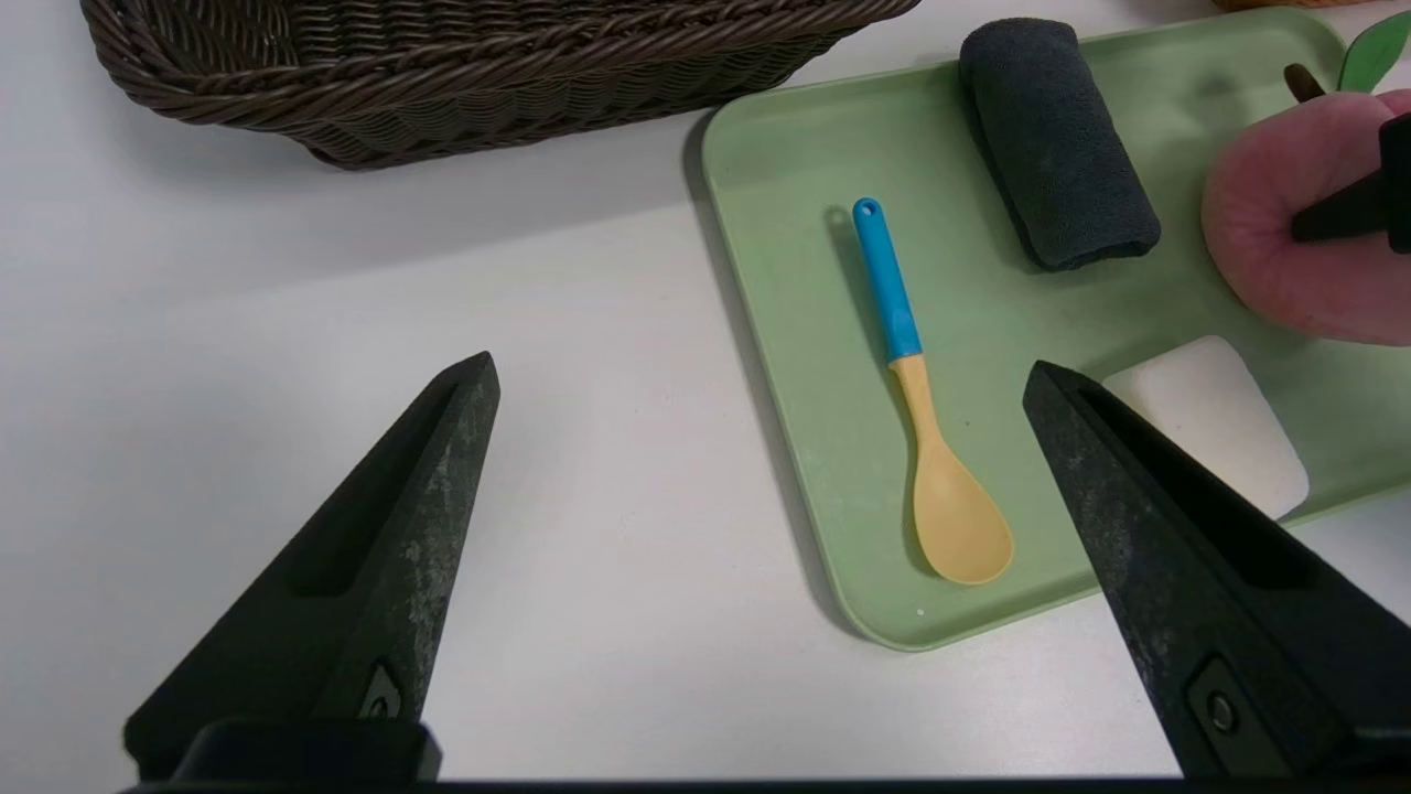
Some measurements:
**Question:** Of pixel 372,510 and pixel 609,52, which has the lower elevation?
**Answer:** pixel 609,52

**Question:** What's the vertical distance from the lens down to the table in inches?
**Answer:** 12.1

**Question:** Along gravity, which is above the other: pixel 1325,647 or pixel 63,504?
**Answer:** pixel 1325,647

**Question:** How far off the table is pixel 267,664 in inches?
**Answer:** 9.2

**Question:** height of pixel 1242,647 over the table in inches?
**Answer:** 9.4

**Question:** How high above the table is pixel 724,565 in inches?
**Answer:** 0.0

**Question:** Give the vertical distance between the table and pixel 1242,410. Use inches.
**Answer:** 1.1

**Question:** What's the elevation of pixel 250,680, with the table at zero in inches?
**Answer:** 9.2

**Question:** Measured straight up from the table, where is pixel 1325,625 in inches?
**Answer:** 9.5

